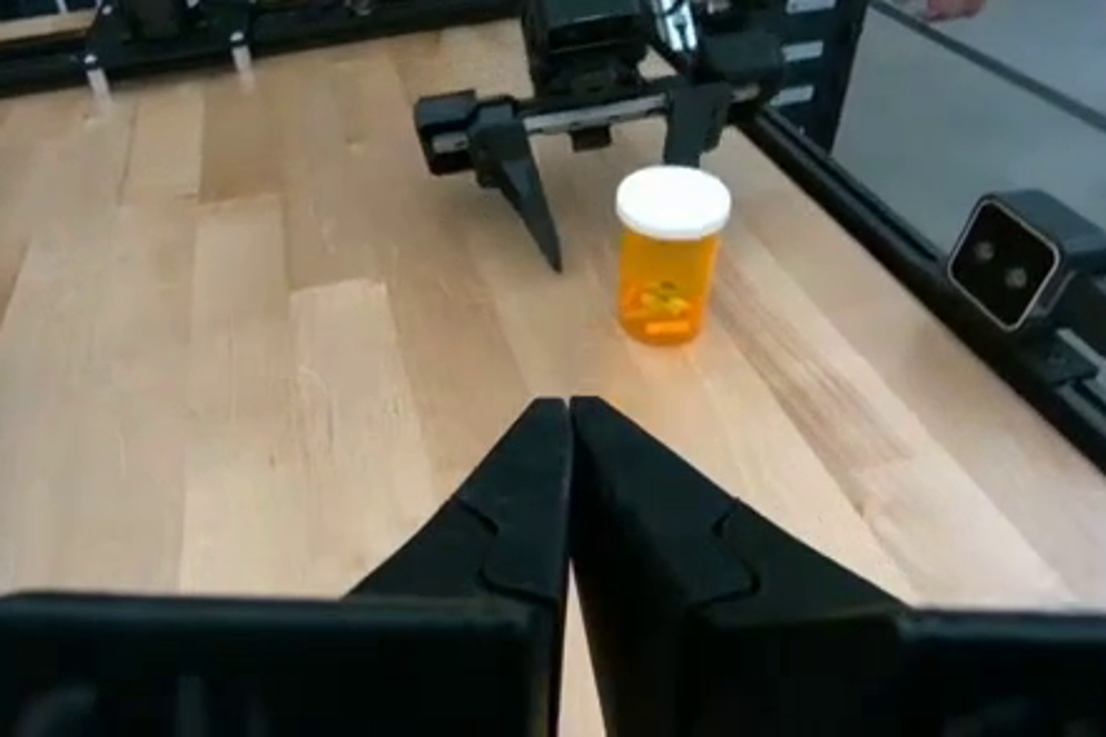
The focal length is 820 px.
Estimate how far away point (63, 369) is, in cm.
36.4
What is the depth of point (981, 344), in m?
0.344
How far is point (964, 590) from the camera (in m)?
0.260
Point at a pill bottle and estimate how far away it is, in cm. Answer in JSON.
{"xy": [673, 199], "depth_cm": 32.9}
